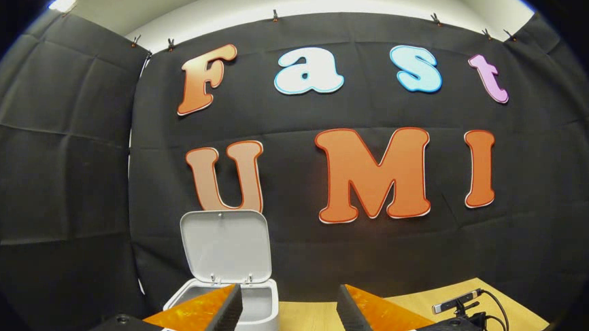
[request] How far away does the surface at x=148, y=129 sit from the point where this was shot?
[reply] I'd estimate 32.3 inches.
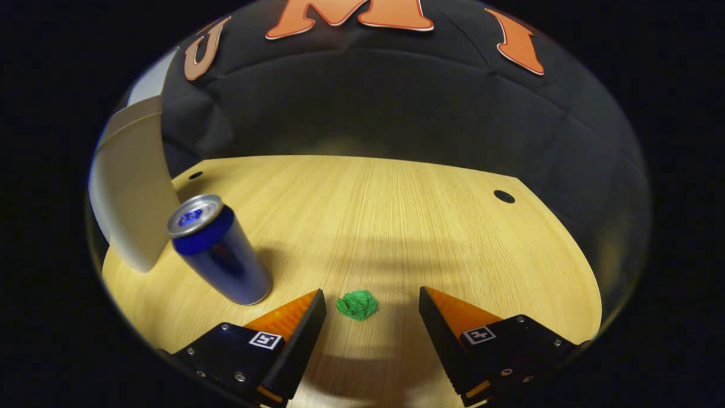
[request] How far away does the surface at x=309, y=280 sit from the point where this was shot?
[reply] I'd estimate 6.9 inches.
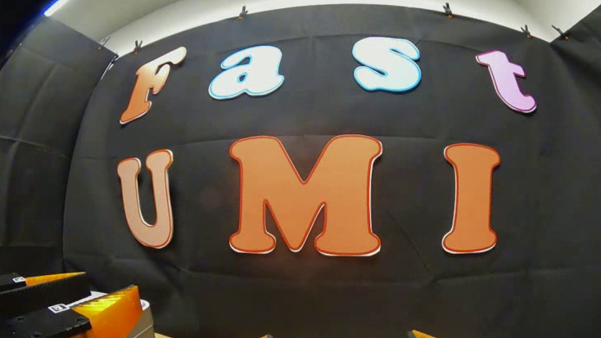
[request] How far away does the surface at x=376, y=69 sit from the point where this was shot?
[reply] I'd estimate 25.5 inches.
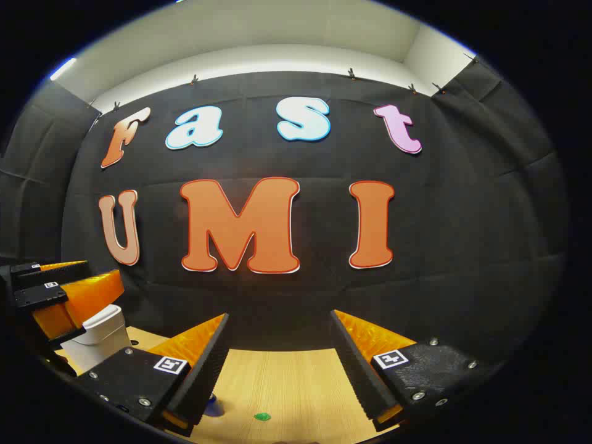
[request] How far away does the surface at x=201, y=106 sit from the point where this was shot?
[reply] I'd estimate 23.2 inches.
